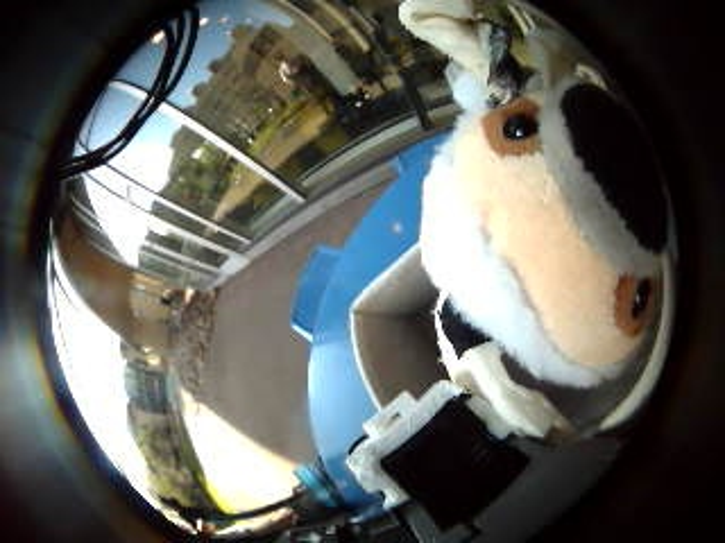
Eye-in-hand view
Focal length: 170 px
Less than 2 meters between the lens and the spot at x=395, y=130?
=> Yes
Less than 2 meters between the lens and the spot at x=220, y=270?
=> No
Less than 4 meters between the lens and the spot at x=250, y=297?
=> Yes
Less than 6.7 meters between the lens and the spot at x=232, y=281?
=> Yes
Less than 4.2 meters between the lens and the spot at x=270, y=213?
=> Yes
